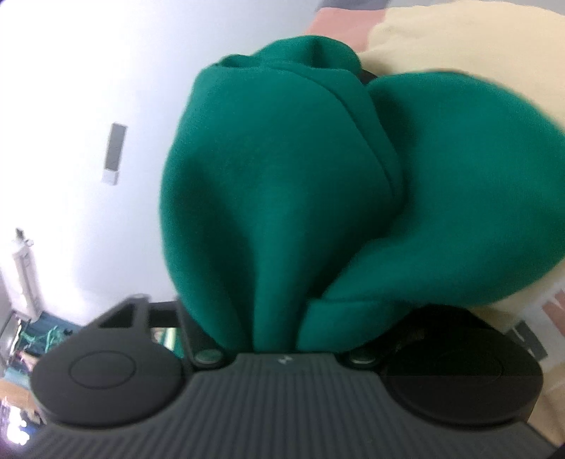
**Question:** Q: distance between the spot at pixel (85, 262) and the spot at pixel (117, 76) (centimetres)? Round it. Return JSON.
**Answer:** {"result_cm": 123}

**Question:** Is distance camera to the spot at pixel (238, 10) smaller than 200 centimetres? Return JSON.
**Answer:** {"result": true}

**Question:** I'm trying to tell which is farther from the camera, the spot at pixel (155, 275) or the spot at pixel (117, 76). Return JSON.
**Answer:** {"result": "spot at pixel (155, 275)"}

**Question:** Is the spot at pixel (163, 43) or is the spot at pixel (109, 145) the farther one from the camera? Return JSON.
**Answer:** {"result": "spot at pixel (109, 145)"}

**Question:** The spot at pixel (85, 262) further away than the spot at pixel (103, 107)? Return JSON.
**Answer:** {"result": true}

